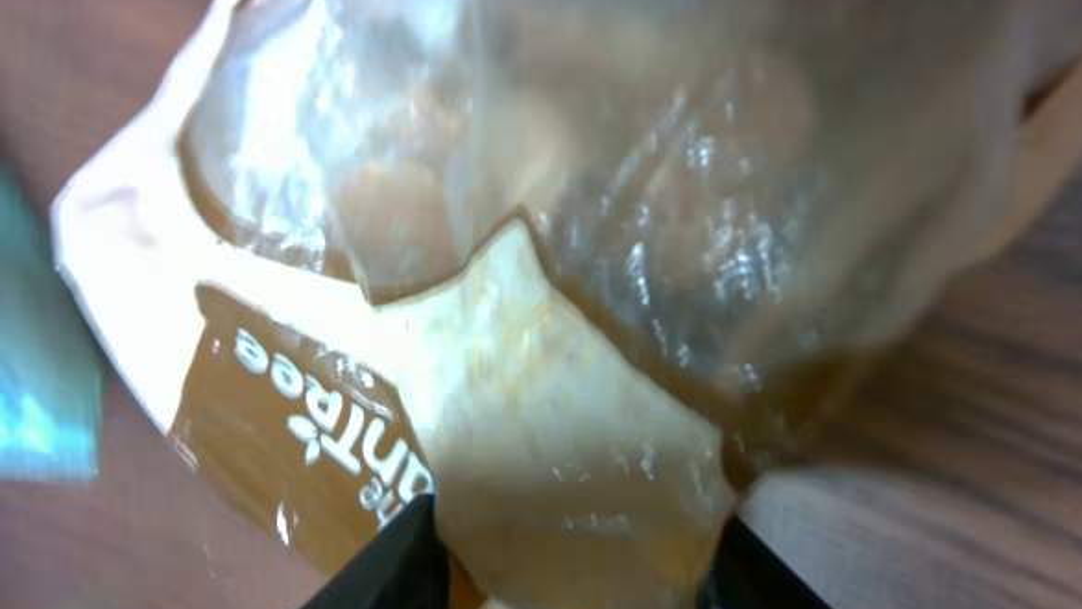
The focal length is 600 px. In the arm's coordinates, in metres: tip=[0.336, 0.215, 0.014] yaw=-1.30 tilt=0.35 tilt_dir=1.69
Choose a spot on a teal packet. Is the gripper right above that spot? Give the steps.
Teal packet: at (50, 368)
Where the gripper would land: (584, 529)
Offset right in the image: about -0.142 m
Offset up in the image: about 0.000 m
Image right, in the arm's axes = (cos(yaw), sin(yaw)) = (cos(-1.30), sin(-1.30)) = (0.267, -0.964)
Image up, in the arm's axes = (-sin(yaw), cos(yaw)) = (0.964, 0.267)
Move = offset right * image right + offset up * image up = -0.142 * (0.267, -0.964) + 0.000 * (0.964, 0.267) = (-0.038, 0.137) m
Goal = tip + move = (0.336, 0.215) + (-0.038, 0.137) = (0.298, 0.352) m
Distance to move = sqrt((-0.038)^2 + 0.137^2) = 0.142 m
Lined up (within 0.02 m)? 0.142 >= 0.02, so no
